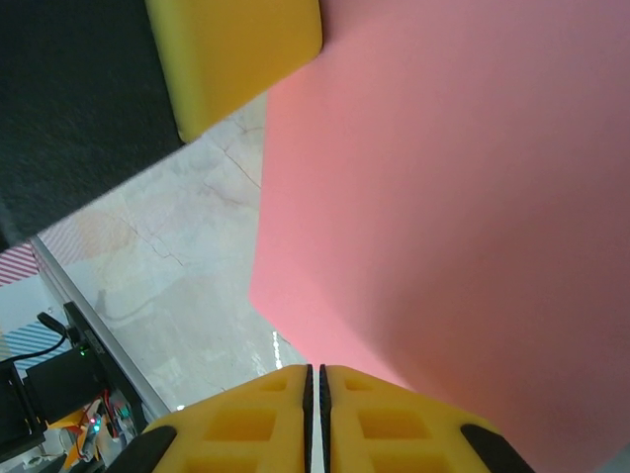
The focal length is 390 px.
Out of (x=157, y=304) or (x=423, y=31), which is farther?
(x=157, y=304)

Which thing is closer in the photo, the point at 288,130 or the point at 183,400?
the point at 288,130

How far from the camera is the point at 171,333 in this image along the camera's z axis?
225mm

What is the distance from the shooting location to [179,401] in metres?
0.261

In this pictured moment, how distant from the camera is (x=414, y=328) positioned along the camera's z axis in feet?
0.299

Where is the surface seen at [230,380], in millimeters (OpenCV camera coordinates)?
(-40, 68, 183)

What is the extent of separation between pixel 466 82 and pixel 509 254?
31mm

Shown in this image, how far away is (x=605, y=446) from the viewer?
68 mm

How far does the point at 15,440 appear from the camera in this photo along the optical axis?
0.334 metres

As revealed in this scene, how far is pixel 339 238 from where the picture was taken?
100 millimetres

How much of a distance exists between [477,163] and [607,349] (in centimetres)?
3.7

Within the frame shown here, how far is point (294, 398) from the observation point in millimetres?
71

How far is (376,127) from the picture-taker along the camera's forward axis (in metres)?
0.082

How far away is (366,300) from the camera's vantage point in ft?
0.328

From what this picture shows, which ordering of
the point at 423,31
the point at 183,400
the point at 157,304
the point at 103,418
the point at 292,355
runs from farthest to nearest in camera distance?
1. the point at 103,418
2. the point at 183,400
3. the point at 157,304
4. the point at 292,355
5. the point at 423,31

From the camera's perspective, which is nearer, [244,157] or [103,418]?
[244,157]

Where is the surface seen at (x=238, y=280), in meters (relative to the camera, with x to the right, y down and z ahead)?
(-0.029, 0.017, 0.146)

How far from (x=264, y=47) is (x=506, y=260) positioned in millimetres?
58

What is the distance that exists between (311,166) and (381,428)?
6.1 centimetres

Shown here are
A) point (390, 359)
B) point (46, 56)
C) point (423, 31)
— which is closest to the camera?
point (46, 56)

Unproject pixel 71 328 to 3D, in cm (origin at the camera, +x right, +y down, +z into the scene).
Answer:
(-29.2, 11.0, 45.8)

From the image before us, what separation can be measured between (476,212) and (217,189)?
0.301 ft

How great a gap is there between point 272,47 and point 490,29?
36 mm
